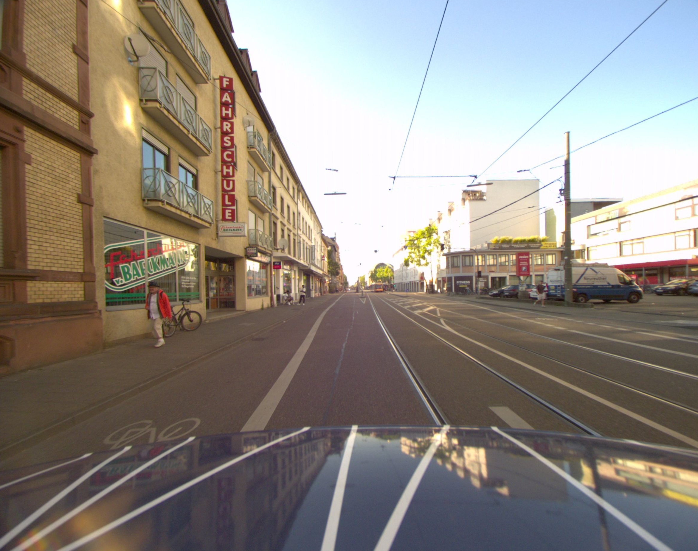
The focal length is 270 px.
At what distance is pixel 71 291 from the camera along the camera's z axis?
584 centimetres

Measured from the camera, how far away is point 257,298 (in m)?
17.2

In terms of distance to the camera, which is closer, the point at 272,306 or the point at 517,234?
the point at 272,306

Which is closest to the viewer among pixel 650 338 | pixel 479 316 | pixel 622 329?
pixel 650 338

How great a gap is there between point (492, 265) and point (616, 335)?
32.1 m

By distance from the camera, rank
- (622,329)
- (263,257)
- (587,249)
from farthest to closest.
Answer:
1. (587,249)
2. (263,257)
3. (622,329)

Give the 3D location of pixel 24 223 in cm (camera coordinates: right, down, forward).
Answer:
(-586, -93, 510)

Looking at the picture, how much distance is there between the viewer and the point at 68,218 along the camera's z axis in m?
5.89

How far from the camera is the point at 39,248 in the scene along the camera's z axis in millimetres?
5308

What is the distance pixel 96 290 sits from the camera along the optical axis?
21.5 ft

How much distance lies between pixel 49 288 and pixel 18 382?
5.75 ft

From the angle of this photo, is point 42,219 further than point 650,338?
No

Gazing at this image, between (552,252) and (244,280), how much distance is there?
42.4 metres

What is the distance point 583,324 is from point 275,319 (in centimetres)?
1565

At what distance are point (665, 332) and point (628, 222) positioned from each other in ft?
104

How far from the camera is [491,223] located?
149 ft

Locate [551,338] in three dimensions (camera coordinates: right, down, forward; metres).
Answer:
(7.00, 2.18, 9.11)

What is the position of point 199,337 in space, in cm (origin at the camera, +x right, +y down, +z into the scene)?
(-494, 207, 902)

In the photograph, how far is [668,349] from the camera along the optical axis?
291 inches

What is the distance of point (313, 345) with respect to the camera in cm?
811

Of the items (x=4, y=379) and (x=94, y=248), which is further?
(x=94, y=248)

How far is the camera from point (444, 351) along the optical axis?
24.4 ft

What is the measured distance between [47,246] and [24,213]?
0.64m
